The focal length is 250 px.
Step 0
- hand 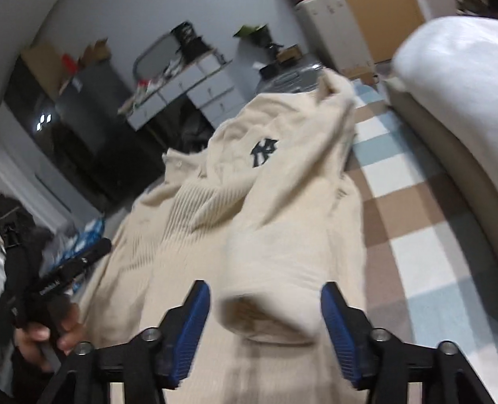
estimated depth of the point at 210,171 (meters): 0.365
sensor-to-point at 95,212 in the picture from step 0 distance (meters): 2.389
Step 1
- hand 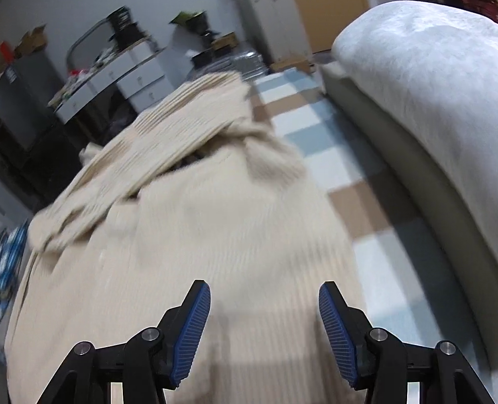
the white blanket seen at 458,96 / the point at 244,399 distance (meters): 0.202
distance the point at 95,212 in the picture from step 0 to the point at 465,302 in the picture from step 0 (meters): 2.975
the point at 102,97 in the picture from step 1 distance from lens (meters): 1.558
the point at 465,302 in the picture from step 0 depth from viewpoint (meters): 0.104
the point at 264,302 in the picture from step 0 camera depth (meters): 0.130
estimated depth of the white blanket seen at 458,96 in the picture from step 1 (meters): 0.078
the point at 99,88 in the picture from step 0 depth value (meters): 1.531
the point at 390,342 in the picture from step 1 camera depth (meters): 0.061
